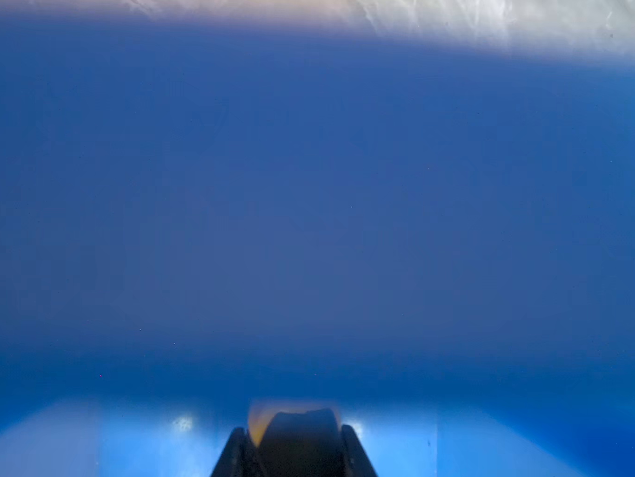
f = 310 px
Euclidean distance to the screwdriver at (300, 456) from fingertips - 0.8 in
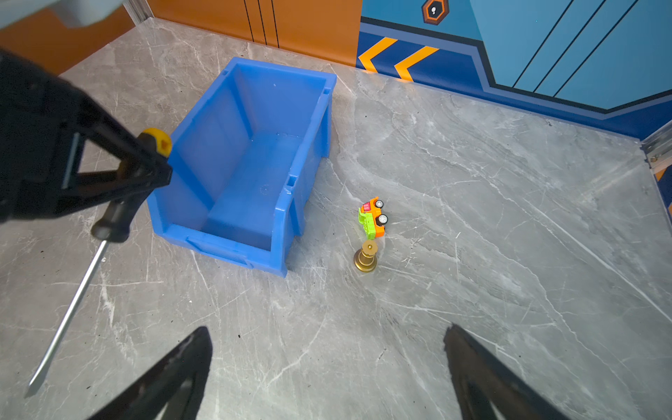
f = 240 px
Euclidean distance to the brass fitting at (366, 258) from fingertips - 7.7 in
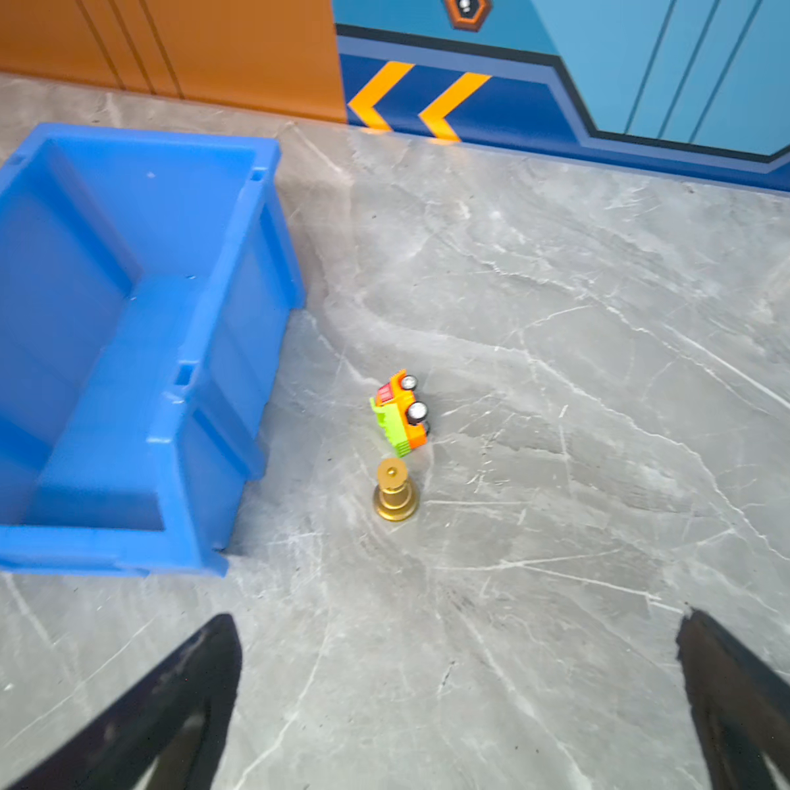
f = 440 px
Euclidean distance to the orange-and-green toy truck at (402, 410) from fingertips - 8.2 in
